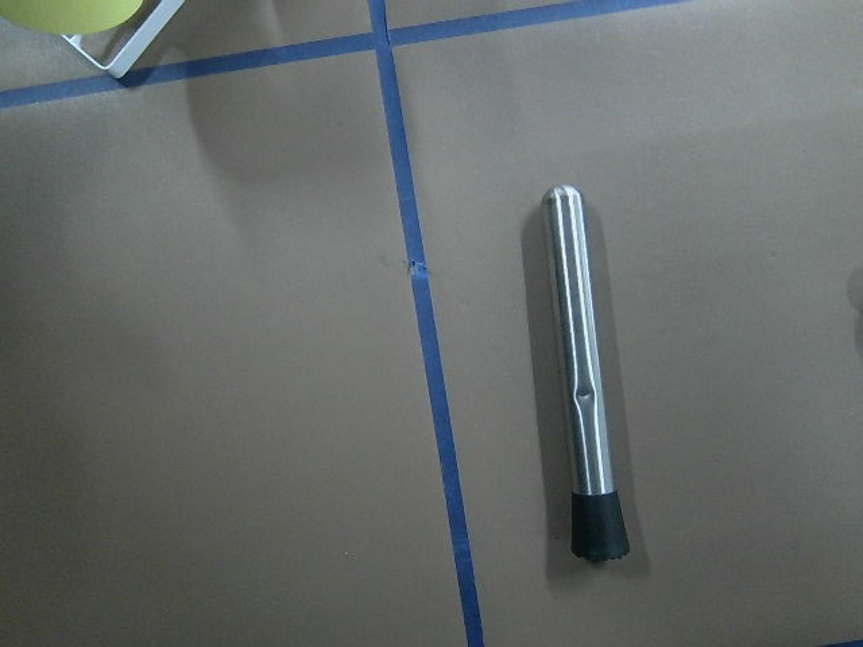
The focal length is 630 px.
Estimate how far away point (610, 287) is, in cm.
36.6
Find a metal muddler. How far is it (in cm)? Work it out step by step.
Pixel: (600, 539)
Edge pixels: (551, 189), (602, 560)
Span in the image = √((602 − 551)² + (560 − 189)²) = 374 px
Real span ≈ 20.6 cm
Distance from the camera = focal length × real span / span in the image = 630 × 20.6 / 374 = 34.7 cm
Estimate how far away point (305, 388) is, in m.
0.365
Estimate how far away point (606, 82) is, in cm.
36.4
